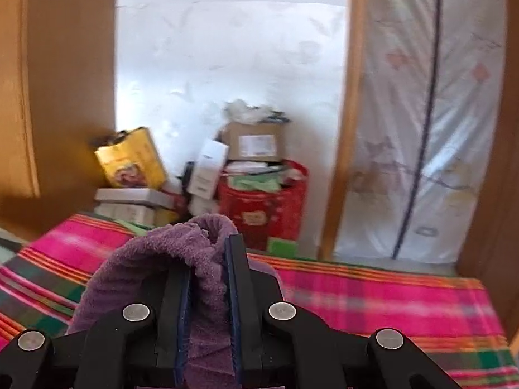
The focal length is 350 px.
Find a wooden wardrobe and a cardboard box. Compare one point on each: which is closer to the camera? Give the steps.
Wooden wardrobe: at (14, 19), depth: about 85.9 cm
Cardboard box: at (253, 142), depth: about 122.3 cm
Depths: 85.9 < 122.3
Closer to the camera: wooden wardrobe
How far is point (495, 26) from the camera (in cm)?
114.4
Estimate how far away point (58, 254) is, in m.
0.506
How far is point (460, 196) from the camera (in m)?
1.426
